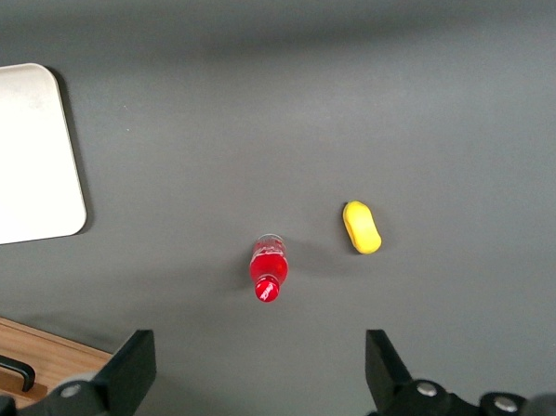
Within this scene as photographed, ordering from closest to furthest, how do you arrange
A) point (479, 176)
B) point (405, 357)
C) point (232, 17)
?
point (232, 17) < point (479, 176) < point (405, 357)

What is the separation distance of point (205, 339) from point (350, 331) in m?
0.252

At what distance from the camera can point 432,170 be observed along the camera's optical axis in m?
0.578

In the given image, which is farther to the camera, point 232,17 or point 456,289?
point 456,289

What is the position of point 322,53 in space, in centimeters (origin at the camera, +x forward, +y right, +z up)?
(55.0, 6.8, 23.7)

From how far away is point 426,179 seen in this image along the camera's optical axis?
58.0 cm

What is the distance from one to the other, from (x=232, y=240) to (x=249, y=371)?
0.788 ft

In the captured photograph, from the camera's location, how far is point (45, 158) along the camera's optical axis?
1.855 ft

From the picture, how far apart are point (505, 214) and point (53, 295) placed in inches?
30.40

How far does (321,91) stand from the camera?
558mm

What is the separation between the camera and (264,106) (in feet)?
1.837

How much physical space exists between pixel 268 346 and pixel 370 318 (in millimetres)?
184

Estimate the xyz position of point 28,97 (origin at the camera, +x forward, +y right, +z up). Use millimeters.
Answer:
(551, -385, 171)

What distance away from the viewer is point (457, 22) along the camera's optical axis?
547mm

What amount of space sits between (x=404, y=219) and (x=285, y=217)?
0.196 meters

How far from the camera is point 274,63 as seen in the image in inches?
21.68

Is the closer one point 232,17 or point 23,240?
point 232,17

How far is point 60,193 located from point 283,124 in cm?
37.4

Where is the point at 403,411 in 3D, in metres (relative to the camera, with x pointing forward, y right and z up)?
(0.084, 0.030, -0.049)

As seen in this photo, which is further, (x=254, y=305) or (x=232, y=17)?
(x=254, y=305)

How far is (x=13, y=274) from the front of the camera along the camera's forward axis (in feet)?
1.952

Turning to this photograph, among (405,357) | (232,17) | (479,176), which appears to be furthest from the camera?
(405,357)

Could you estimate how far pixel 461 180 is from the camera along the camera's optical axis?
0.582m
